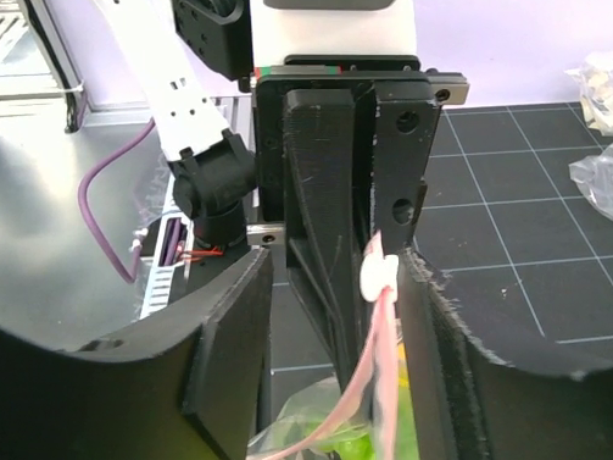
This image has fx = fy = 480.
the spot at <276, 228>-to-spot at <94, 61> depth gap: 20.9 inches
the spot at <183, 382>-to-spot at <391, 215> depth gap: 3.7 inches
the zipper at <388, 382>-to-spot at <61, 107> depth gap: 26.0 inches
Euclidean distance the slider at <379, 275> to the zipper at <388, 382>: 1.4 inches
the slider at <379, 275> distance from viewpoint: 6.6 inches
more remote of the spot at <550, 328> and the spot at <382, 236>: the spot at <550, 328>
